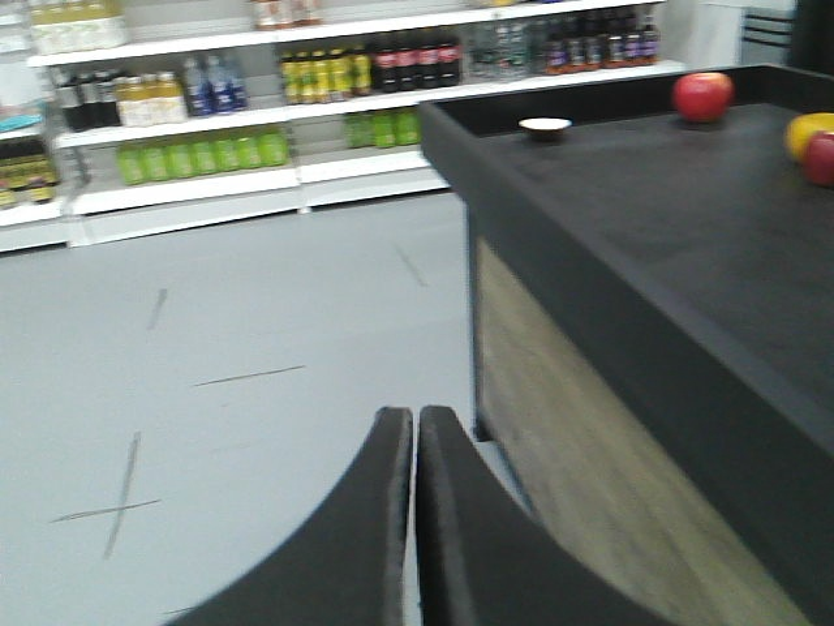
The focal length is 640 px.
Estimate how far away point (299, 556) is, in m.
0.070
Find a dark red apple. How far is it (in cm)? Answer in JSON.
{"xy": [817, 166], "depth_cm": 88.6}
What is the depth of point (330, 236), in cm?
261.6
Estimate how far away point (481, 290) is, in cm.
126.2
